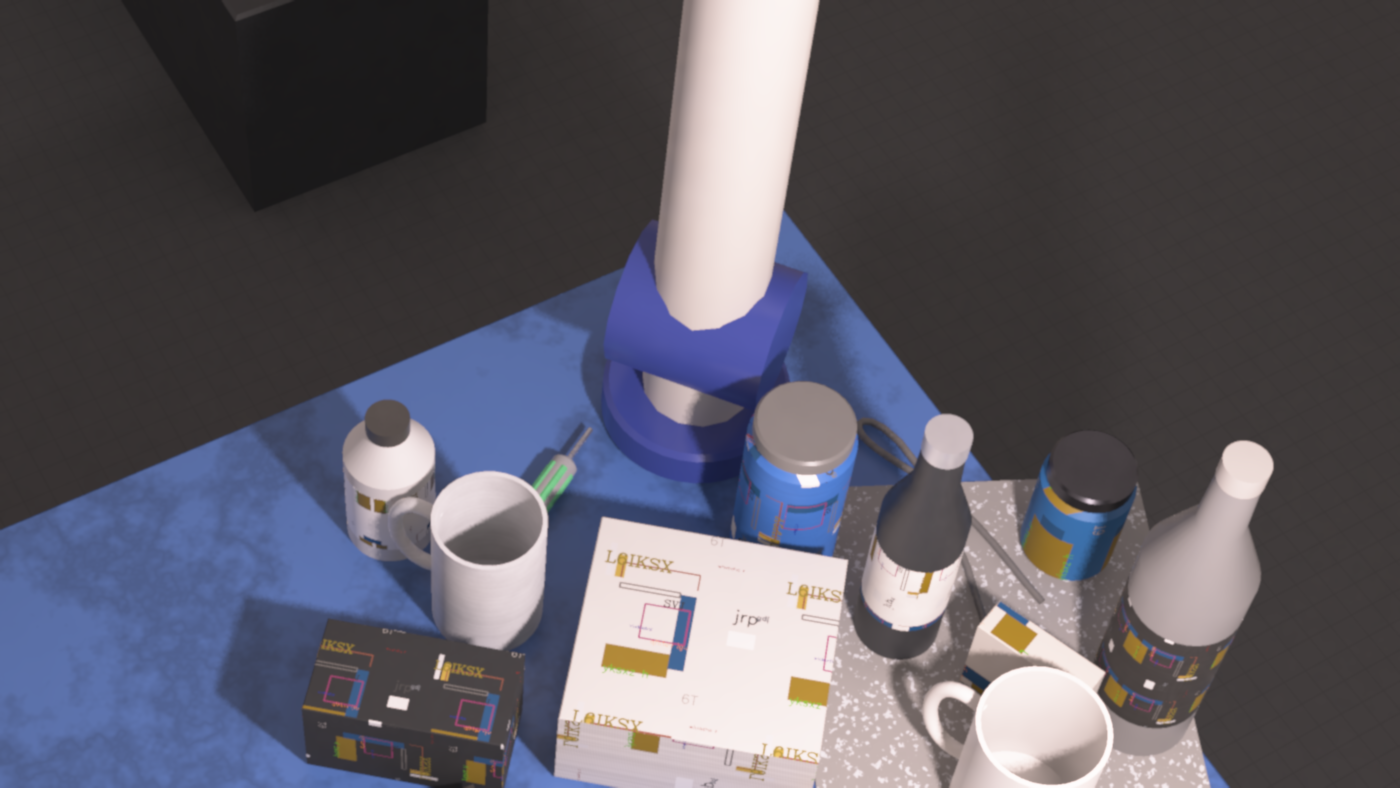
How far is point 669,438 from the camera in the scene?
5.844 ft

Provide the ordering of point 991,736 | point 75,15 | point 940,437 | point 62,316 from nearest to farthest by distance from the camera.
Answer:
1. point 940,437
2. point 991,736
3. point 62,316
4. point 75,15

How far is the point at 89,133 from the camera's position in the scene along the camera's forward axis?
2893mm

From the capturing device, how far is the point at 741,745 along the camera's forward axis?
159.0 centimetres

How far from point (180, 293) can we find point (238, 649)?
114.2 centimetres

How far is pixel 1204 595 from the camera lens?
1542 millimetres

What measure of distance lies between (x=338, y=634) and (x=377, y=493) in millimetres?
106

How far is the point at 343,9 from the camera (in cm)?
266.4

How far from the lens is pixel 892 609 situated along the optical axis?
1680mm

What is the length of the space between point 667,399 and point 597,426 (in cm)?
7.3

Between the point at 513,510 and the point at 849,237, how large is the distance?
1.27 m

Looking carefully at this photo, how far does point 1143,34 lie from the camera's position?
312.0 cm

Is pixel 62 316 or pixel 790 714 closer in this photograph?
pixel 790 714

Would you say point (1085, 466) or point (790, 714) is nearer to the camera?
point (790, 714)

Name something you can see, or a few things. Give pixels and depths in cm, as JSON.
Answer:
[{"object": "mug", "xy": [1026, 731], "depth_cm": 166.6}, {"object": "jar", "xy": [1079, 505], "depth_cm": 170.1}]

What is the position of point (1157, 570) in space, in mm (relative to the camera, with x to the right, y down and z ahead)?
(283, 109, 1555)

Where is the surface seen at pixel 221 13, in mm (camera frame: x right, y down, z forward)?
(-500, -397, 2625)

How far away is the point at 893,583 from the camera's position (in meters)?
1.66
